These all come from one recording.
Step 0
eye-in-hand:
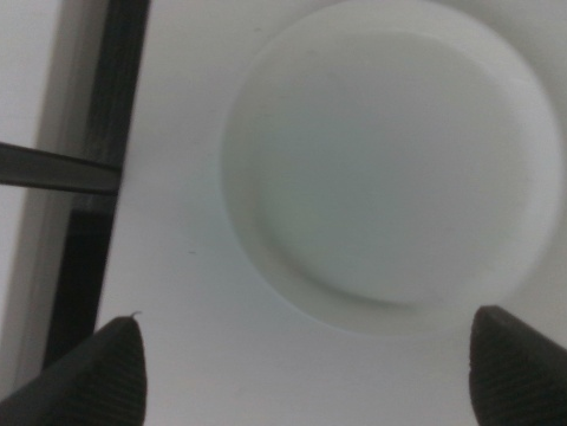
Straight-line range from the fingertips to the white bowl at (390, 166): 198 mm.
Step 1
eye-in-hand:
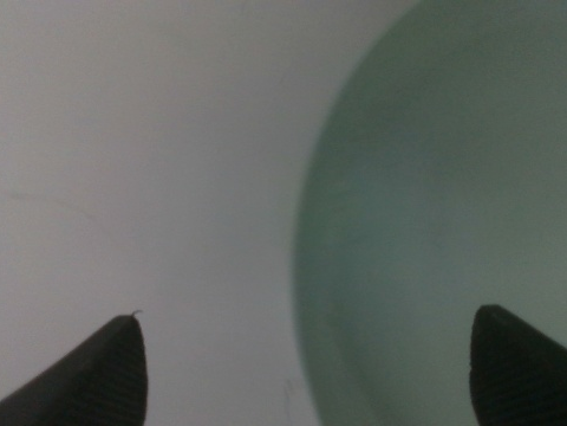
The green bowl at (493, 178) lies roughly 83 mm from the fingertips.
